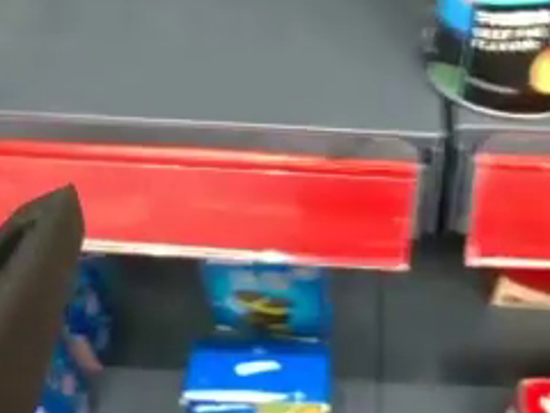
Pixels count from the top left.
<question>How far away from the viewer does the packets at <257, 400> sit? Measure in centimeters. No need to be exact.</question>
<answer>around 49 cm</answer>
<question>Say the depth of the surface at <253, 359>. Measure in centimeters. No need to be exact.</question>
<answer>around 50 cm</answer>
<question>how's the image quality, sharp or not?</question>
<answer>blurry, text mostly unreadable</answer>
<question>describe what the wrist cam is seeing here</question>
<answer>A blurry close-up of grey store-style shelves with red front strips, a dark can or tub at the top right, blue packages on the shelf below, and a dark gripper finger at the left edge.</answer>
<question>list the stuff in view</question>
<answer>grey shelves, red shelf strips, dark can or tub, blue packages, bit of a red item, gripper finger</answer>
